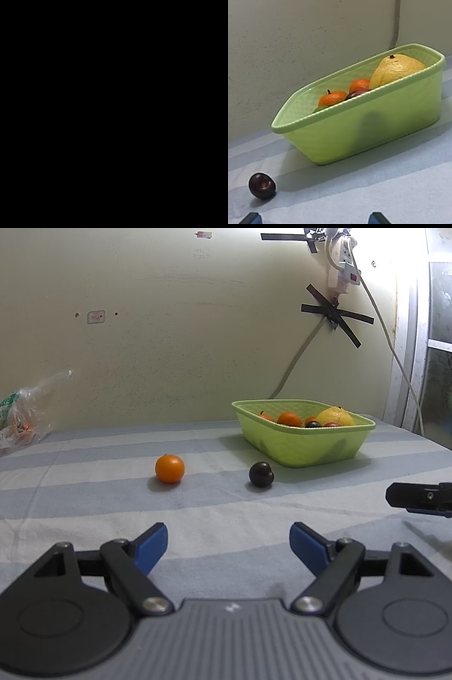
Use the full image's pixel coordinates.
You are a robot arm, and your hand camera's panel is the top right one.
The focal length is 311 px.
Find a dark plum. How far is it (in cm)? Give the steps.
Pixel: (261, 186)
Edges: (251, 176), (273, 197)
Size in the image = √((273 - 251)² + (197 - 176)²) = 30 px
Actual size ≈ 2.8 cm
Depth = focal length × actual size / size in the image = 311 × 2.8 / 30 = 29.0 cm
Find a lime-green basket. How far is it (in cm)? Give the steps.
Pixel: (388, 124)
Edges: (284, 137), (442, 75)
Size in the image = √((442 - 284)² + (137 - 75)²) = 170 px
Actual size ≈ 14.8 cm
Depth = focal length × actual size / size in the image = 311 × 14.8 / 170 = 27.1 cm
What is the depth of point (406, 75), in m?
0.257
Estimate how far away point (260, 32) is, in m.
0.500
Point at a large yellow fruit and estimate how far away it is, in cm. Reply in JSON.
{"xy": [395, 68], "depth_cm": 26.4}
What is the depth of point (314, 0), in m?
0.462
